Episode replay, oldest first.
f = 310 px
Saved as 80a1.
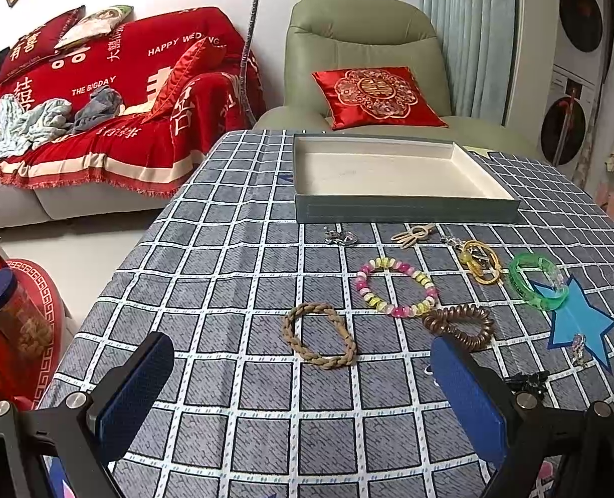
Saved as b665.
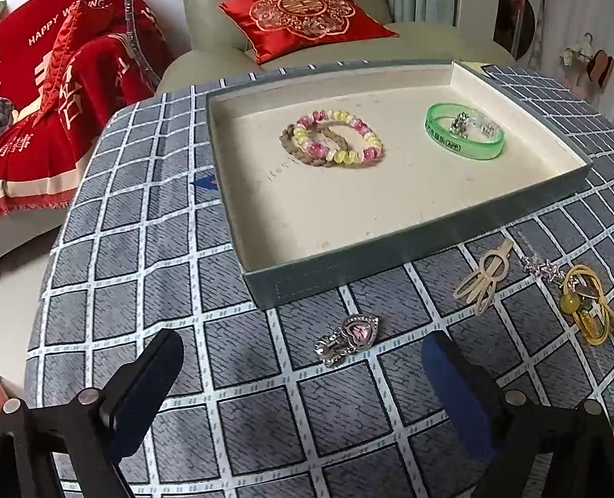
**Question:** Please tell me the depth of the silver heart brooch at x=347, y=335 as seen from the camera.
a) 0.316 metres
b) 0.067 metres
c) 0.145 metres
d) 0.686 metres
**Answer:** c

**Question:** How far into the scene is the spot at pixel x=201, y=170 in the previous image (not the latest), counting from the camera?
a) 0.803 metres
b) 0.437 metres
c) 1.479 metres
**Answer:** b

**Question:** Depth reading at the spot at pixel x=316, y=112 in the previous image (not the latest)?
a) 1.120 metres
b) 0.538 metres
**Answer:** a

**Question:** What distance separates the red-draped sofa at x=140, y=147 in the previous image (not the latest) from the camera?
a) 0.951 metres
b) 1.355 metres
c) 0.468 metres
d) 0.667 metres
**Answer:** a

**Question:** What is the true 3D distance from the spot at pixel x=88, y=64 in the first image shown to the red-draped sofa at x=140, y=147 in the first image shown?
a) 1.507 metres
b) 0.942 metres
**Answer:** b

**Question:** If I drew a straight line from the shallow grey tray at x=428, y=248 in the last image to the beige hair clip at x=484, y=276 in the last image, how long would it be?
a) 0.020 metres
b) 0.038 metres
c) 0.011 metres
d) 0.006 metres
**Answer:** b

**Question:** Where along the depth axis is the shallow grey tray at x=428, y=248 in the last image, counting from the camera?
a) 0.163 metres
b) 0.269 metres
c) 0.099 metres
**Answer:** a

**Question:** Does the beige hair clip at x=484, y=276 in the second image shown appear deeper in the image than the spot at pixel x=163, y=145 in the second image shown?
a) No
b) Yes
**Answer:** a

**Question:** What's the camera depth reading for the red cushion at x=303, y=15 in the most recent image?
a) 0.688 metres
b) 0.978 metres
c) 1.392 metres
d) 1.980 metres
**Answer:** a

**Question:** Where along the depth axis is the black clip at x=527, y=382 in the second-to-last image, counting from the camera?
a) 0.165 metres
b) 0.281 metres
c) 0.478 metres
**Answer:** a

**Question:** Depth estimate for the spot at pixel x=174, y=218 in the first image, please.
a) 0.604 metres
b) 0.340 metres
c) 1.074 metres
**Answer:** b

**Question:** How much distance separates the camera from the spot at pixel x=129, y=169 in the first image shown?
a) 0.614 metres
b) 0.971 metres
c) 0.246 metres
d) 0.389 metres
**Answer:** b

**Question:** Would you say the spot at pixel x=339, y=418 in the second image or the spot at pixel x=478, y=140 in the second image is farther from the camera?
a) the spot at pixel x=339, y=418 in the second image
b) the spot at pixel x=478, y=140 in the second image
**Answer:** b

